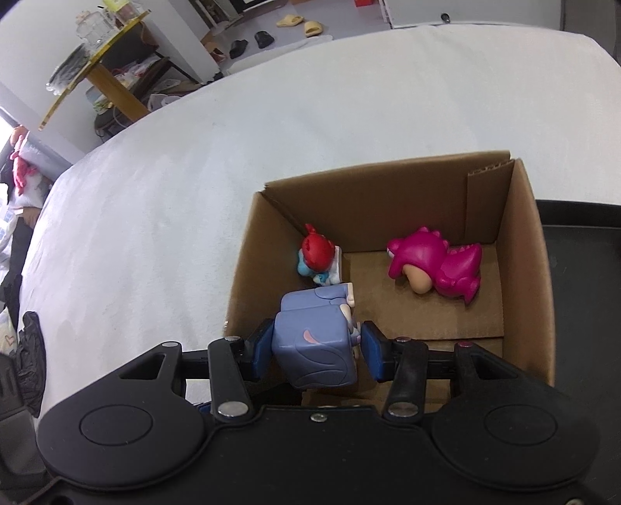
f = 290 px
Q1. What's the depth of pixel (x=148, y=72) in this frame? Give it in inches. Tell me briefly.
A1. The camera depth at pixel (x=148, y=72) is 40.0 in.

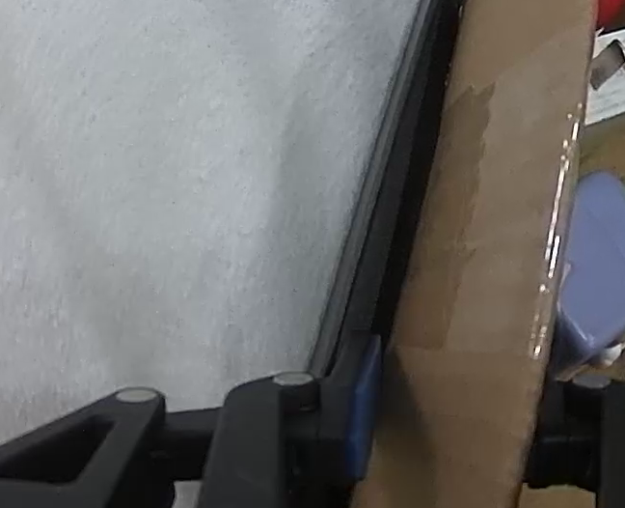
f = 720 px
Q2. What's the depth of pixel (x=279, y=138) in this frame? Give it in inches. Tell me briefly.
A2. The camera depth at pixel (x=279, y=138) is 7.9 in.

